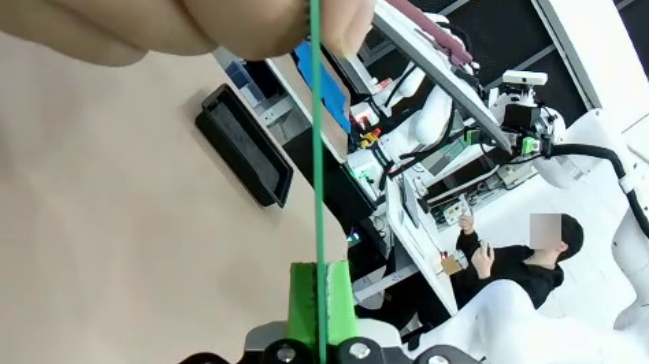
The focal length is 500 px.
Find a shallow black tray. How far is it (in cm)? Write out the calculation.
Position in the image: (258, 164)
Edges: (206, 98), (287, 197)
Size in the image = sqrt((287 - 206)^2 + (197 - 98)^2) = 128 px
Physical size ≈ 19.1 cm
Depth = focal length * physical size / size in the image = 500 * 19.1 / 128 = 74.6 cm
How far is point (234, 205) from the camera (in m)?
0.643
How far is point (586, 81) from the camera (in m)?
4.390
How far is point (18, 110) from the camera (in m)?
0.378
